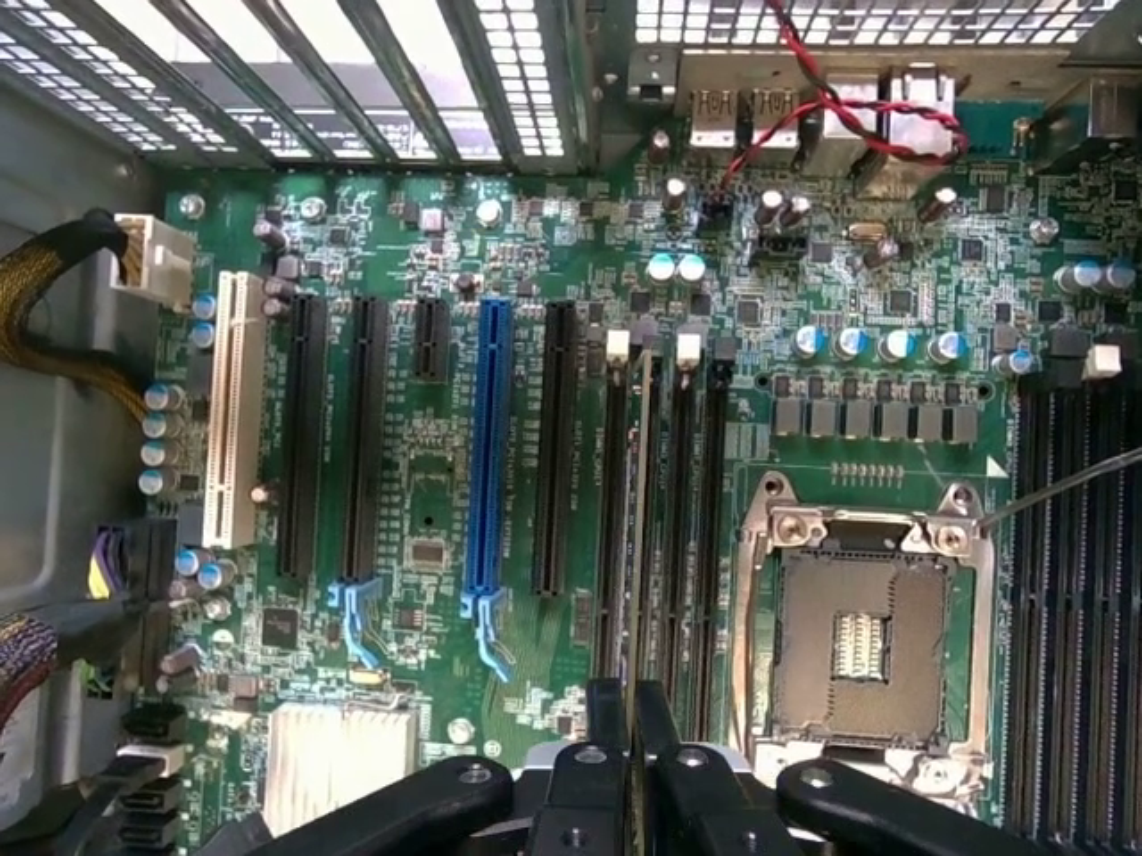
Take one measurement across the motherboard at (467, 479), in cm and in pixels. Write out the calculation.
Actual size ~ 27.2 cm
Opposite edges: (145, 490), (1017, 461)
Apparent size = sqrt((1017 - 145)**2 + (490 - 461)**2) = 872 px
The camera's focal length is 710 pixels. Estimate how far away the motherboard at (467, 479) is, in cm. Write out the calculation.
Depth = focal length * actual size / apparent size = 710 * 27.2 / 872 = 22.1 cm
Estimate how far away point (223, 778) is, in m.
0.228
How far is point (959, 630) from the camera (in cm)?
21.1
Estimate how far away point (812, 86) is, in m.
0.196
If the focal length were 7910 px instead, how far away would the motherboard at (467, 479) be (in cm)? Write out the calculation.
Depth = focal length * actual size / apparent size = 7910 * 27.2 / 872 = 246.7 cm
